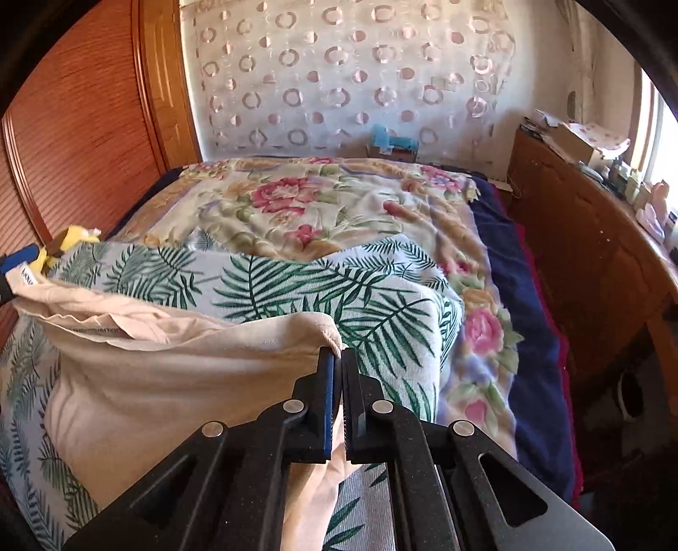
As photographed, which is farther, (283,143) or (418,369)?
(283,143)

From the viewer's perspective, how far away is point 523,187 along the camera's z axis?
1.267 m

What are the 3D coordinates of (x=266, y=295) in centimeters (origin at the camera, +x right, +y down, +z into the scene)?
(-7.9, 0.8, 27.6)

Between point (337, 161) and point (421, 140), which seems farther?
point (421, 140)

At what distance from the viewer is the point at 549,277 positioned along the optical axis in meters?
1.018

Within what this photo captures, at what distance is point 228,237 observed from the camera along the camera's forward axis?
2.514 feet

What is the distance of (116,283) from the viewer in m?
0.305

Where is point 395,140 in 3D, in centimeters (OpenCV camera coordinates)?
(34.6, -93.9, 148.2)

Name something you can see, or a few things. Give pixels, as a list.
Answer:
- wooden wardrobe [76, 126]
- beige garment [169, 373]

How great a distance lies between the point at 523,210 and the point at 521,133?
0.538m

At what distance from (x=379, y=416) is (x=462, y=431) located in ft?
0.084

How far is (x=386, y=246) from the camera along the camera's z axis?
71.6cm

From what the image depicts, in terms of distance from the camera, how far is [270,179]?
1033 mm

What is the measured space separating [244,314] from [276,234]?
553mm

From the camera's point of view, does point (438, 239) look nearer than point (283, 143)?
Yes

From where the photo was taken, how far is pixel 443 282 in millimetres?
601

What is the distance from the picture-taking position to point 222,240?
75.9cm

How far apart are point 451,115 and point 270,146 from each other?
1297 mm
